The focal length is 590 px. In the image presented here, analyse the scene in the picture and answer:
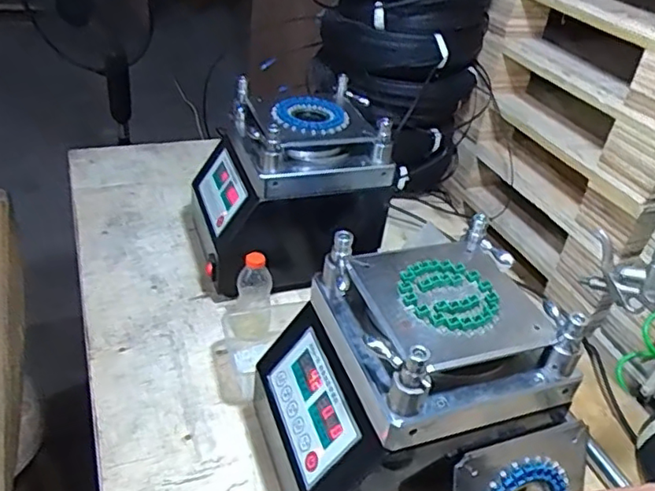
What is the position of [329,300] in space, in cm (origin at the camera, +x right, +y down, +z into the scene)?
(0.2, 6.1, 65.5)

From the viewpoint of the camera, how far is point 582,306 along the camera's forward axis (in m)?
1.16

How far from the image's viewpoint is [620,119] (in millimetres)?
999

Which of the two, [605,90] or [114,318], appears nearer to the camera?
[114,318]

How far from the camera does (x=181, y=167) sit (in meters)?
1.29

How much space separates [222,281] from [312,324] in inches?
12.57

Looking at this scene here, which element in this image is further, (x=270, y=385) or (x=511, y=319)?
(x=270, y=385)

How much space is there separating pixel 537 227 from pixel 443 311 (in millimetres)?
877

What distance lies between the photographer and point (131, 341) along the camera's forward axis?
884 millimetres

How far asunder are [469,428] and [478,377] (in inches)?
1.93

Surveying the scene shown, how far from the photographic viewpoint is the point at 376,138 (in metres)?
0.90

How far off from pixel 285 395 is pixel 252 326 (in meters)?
0.23

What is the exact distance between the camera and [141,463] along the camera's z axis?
72.6 cm

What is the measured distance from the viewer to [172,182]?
1.24 meters

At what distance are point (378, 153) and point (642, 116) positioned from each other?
451 mm

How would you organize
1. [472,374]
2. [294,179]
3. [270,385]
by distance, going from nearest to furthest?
[472,374] → [270,385] → [294,179]

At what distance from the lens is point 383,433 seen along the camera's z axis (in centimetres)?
52.7

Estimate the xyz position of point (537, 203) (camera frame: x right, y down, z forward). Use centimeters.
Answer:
(44.0, -8.8, 123.2)

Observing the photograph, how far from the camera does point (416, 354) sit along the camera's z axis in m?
0.50

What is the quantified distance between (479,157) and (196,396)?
89.9 centimetres

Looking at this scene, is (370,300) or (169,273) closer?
(370,300)

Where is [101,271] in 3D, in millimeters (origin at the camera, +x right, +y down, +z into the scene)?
(-382, 45, 1010)

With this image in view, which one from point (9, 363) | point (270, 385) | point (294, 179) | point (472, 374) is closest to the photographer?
point (472, 374)
